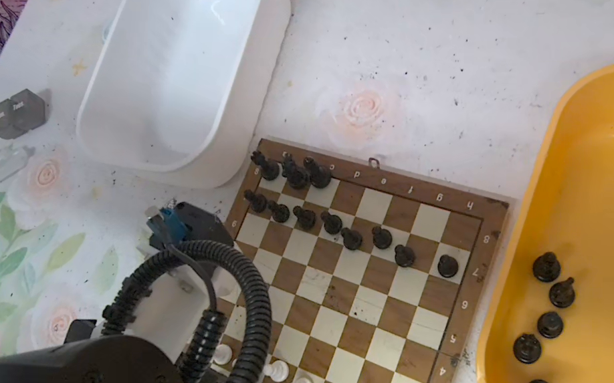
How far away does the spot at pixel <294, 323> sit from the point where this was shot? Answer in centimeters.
36.7 cm
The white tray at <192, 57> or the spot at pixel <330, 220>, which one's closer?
the spot at pixel <330, 220>
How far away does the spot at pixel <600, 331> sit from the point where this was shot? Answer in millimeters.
280 mm
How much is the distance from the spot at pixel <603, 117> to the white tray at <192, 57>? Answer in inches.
16.7 in
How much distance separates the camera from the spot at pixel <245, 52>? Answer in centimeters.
43.7 cm
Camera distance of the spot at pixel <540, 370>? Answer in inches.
11.3 in
